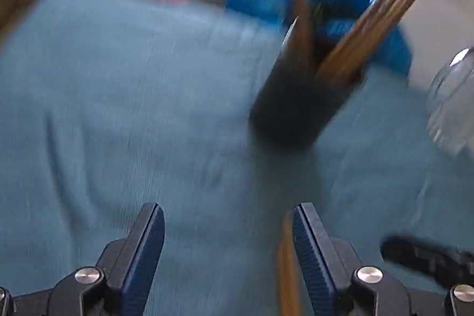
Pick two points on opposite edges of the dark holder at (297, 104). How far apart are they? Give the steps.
True size ≈ 6.8 cm
Edges: (267, 77), (332, 117)
Size in pixels = sqrt((332 - 267)^2 + (117 - 77)^2) = 76 px
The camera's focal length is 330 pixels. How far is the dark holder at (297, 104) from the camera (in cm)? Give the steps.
Distance from the camera = focal length * true size / size in pixels = 330 * 6.8 / 76 = 29.5 cm
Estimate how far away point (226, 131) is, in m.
0.31
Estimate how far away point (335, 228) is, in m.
0.28
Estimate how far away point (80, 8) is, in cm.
36.1
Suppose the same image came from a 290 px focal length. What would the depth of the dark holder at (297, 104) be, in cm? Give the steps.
Distance from the camera = focal length * true size / size in pixels = 290 * 6.8 / 76 = 25.9 cm
